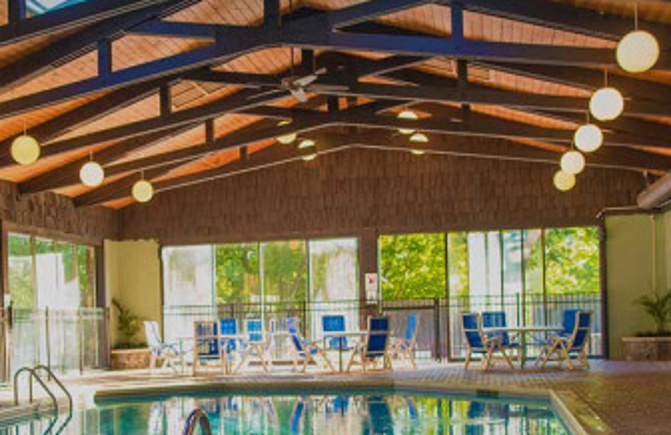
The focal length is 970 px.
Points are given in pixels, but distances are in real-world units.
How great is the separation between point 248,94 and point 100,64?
11.1ft

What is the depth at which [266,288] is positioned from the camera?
1730 centimetres

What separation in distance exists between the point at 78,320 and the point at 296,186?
4.40 m

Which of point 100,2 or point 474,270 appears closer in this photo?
point 100,2

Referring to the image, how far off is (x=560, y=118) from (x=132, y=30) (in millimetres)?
6521

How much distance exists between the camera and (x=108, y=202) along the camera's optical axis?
16.6m

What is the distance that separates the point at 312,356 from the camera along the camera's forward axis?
50.1ft

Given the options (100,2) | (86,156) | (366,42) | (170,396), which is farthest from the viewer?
(86,156)

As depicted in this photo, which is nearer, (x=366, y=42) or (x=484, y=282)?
(x=366, y=42)

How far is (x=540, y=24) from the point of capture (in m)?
8.71

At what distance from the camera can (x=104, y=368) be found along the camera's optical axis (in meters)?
16.3

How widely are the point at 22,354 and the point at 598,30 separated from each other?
9.08 metres

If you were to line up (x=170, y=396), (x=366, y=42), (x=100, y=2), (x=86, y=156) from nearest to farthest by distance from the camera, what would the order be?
(x=100, y=2), (x=366, y=42), (x=170, y=396), (x=86, y=156)

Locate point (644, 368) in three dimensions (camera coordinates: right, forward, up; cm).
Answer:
(404, 1359, -204)

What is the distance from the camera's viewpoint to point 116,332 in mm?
17018

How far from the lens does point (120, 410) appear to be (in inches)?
416

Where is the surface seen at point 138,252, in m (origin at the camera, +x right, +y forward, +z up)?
(-3.59, 17.37, -0.63)

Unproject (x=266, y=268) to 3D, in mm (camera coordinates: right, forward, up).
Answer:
(-1244, 17281, -915)

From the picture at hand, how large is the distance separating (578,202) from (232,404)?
758cm

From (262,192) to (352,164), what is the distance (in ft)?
5.32

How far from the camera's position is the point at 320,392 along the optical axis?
12072mm

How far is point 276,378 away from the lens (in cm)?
1308

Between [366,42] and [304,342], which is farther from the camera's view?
[304,342]
